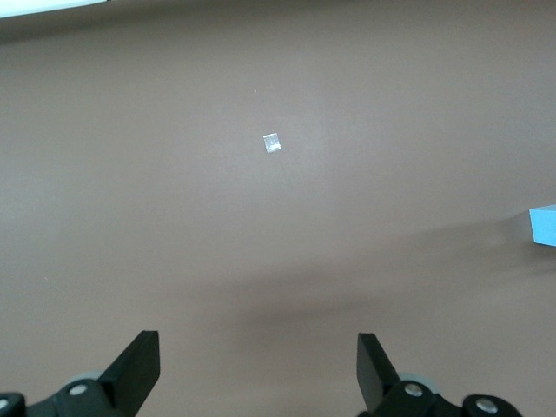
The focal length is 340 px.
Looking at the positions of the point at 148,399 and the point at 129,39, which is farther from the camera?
the point at 148,399

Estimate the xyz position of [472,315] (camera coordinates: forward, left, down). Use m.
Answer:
(0.589, -0.337, 0.183)

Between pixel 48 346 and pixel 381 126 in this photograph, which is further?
pixel 48 346

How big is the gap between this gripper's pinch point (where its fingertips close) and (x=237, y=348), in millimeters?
483

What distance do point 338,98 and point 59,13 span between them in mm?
495

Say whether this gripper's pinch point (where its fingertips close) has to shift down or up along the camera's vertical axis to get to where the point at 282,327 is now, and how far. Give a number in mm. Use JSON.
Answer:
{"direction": "down", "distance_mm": 143}

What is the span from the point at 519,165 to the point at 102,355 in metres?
0.810

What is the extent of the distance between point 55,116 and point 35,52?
0.367 feet

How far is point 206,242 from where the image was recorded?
0.593 m

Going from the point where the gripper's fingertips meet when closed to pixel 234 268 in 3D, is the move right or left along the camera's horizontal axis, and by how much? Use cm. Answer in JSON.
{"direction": "left", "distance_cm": 7.0}

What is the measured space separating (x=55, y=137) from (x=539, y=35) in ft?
2.745

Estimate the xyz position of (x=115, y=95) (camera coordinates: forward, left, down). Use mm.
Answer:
(577, 286, -202)

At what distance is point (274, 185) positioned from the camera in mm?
581

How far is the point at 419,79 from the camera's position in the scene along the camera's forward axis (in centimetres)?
56.0

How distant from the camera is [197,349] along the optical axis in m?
0.608

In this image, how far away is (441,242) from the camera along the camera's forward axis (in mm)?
581

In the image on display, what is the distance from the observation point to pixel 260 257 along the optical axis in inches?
23.30

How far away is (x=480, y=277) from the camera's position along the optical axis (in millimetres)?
583

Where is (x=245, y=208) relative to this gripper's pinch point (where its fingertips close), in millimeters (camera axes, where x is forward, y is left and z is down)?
(421, 51, -68)

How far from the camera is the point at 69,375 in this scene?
2.030ft

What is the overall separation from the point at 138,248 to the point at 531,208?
68.6cm

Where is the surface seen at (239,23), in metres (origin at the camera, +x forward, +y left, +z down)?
(0.561, 0.069, -0.318)

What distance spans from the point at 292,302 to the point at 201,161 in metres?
0.294

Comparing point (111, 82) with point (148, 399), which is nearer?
point (111, 82)

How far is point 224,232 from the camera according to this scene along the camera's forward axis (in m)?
0.590
